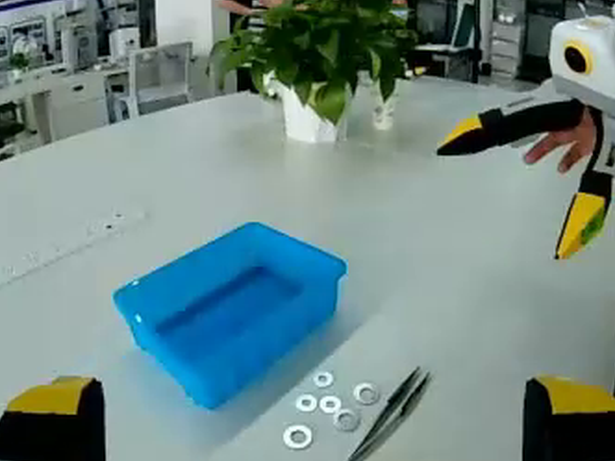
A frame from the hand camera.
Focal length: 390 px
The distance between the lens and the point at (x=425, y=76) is 5.6 feet.
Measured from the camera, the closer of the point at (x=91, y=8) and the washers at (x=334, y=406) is the washers at (x=334, y=406).
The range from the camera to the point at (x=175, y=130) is 2.9 feet.
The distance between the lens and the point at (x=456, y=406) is 0.8 feet.
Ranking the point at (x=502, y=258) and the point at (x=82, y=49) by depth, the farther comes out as the point at (x=82, y=49).
